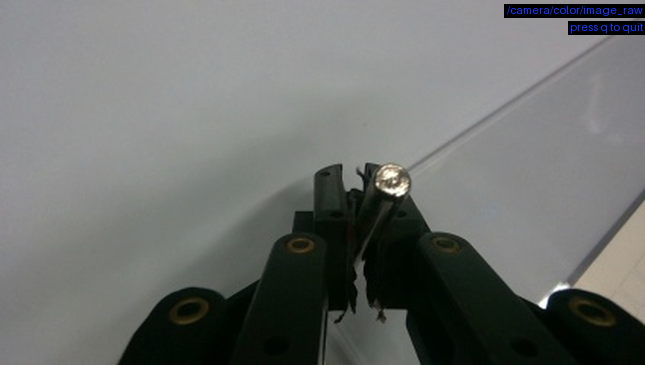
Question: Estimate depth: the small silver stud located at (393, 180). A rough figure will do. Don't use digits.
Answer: three inches

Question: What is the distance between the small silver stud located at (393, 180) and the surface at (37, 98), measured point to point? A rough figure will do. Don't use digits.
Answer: six inches

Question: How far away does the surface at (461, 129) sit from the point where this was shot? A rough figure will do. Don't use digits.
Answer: six inches

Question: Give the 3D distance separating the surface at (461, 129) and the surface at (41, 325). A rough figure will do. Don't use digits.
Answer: seven inches

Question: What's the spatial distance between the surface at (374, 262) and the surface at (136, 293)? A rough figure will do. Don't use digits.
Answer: three inches

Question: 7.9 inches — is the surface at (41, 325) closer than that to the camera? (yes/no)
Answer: yes

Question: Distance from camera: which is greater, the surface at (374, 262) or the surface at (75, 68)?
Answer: the surface at (75, 68)

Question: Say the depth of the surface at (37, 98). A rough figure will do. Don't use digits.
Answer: five inches

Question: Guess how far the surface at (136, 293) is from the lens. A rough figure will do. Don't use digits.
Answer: four inches

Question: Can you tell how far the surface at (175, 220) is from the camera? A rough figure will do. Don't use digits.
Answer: five inches

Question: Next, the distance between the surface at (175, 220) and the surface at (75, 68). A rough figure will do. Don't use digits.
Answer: four inches

